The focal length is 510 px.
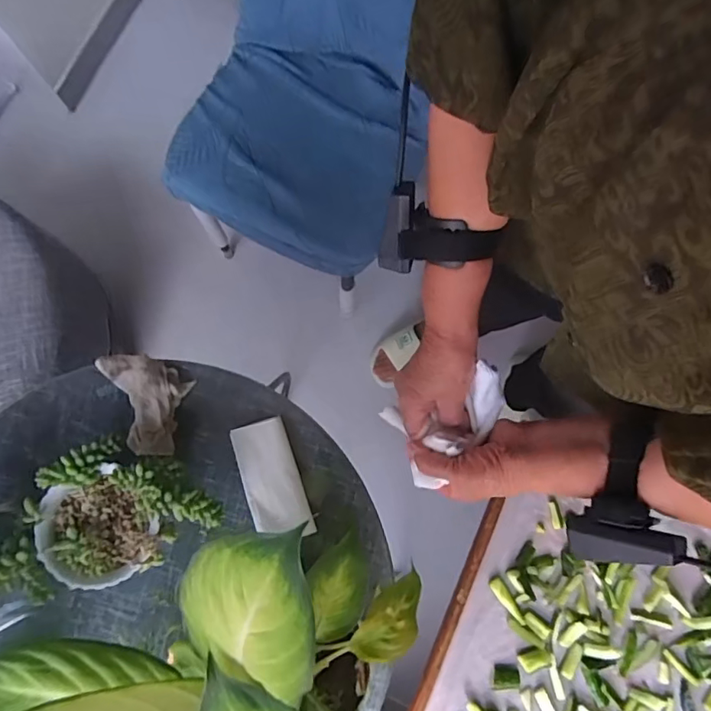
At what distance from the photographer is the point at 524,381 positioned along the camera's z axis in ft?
3.569

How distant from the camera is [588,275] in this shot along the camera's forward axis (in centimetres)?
24.7

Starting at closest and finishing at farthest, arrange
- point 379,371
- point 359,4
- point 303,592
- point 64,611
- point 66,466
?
point 303,592
point 66,466
point 64,611
point 359,4
point 379,371

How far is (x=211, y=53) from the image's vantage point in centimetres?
138.3

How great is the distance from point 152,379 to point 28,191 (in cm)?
103.1

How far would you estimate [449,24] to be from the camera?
0.279 m

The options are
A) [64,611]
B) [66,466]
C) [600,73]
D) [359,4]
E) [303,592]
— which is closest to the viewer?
[600,73]

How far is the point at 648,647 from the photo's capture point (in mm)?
624

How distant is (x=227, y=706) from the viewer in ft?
0.867

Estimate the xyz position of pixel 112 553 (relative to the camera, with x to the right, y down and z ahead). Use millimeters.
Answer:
(-246, 201, 516)

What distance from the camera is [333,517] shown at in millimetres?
600

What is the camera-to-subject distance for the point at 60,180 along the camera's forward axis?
4.416 ft

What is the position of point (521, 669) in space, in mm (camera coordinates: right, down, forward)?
(203, 384, 622)

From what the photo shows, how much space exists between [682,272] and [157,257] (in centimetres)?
152.9

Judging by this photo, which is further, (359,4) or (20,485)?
(359,4)

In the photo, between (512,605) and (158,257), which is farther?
(158,257)

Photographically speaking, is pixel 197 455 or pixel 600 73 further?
pixel 197 455

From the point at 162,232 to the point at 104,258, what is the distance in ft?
0.597

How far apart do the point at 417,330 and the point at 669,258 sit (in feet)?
3.125

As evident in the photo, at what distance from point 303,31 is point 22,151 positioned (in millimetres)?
877

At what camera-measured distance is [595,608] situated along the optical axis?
0.633 m

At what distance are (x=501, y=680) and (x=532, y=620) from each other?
0.261 feet

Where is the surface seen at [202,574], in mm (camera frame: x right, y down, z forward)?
(-75, 108, 250)
